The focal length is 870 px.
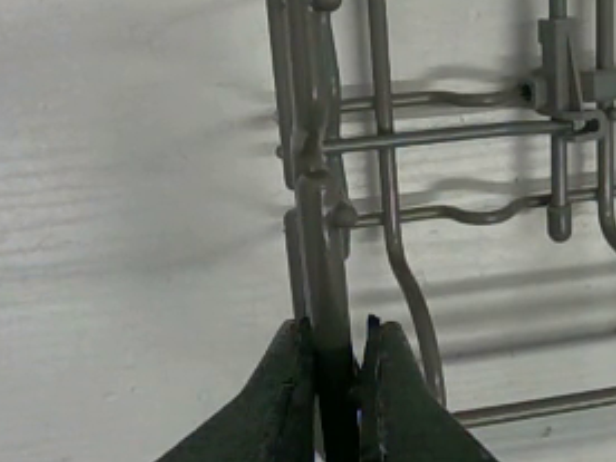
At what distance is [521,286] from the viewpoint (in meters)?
0.234

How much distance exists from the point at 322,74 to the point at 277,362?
100mm

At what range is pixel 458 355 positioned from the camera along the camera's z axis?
0.237m

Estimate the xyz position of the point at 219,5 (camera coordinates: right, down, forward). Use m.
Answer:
(-0.020, -0.052, 0.203)

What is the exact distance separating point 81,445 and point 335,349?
115 mm

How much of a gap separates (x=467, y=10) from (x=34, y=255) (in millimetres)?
120

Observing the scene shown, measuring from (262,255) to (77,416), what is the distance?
6.4cm

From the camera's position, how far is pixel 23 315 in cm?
22.0

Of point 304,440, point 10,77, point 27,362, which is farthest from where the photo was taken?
point 27,362

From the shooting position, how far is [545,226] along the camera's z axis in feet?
0.753

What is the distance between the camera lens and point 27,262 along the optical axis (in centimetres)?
21.6

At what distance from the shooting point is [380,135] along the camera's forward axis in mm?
208

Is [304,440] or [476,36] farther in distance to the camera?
[476,36]

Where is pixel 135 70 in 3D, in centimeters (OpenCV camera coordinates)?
(-4.0, -3.7, 20.6)

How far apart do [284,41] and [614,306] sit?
0.386 feet

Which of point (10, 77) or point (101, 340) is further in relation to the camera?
point (101, 340)

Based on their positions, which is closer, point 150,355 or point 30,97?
point 30,97

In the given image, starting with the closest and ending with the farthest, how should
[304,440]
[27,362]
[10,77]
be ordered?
[304,440] < [10,77] < [27,362]

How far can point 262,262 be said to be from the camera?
22.3cm

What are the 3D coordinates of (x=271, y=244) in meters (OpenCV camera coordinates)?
(-0.009, 0.003, 0.222)

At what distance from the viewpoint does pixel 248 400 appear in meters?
0.108

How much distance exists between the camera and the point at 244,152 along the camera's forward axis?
0.214 meters

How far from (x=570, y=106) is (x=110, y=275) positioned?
121 mm
